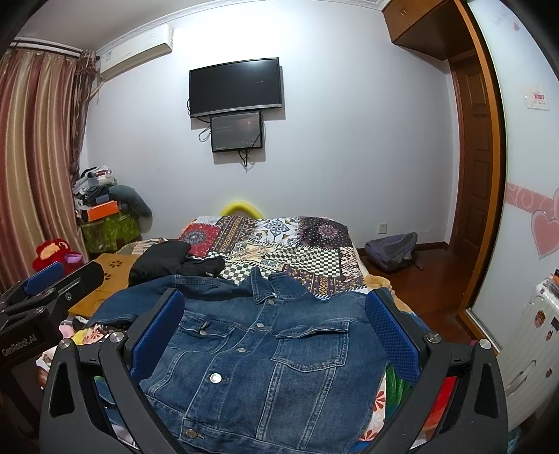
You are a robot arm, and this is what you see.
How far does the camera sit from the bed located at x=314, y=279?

The depth is 64.1 centimeters.

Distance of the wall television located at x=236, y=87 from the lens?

132.8 centimeters, roughly.

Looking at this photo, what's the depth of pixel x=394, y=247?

Looks like 148.6 centimeters.

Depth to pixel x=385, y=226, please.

175.2 centimeters from the camera.

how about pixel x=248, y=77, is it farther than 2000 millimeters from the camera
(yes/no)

no

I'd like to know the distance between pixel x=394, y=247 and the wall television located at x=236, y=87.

Close to 171.5 centimeters.

